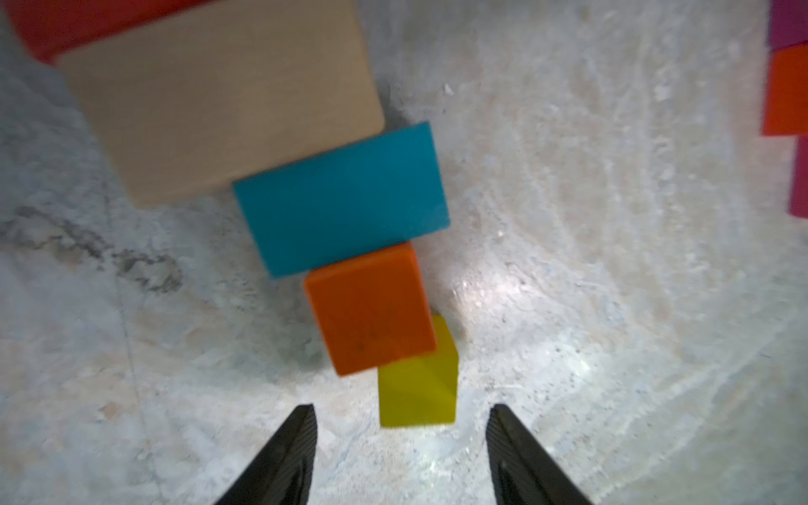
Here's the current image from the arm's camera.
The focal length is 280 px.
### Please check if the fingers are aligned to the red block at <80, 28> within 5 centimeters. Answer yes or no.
no

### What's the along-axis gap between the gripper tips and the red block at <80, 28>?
1 centimeter more.

